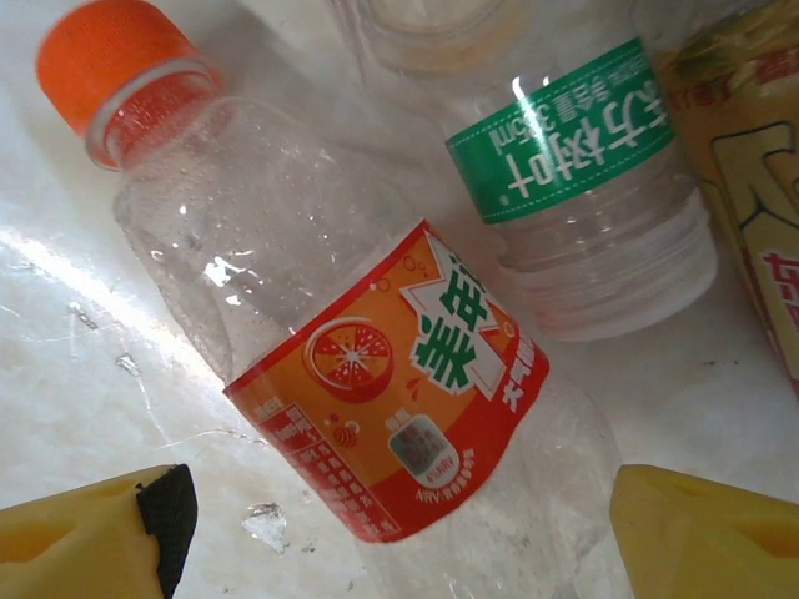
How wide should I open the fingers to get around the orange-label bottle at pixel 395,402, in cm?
5.0
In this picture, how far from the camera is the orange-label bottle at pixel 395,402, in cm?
8.0
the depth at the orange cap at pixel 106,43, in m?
0.090
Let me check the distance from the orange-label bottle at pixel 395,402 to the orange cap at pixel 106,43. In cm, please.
8.4
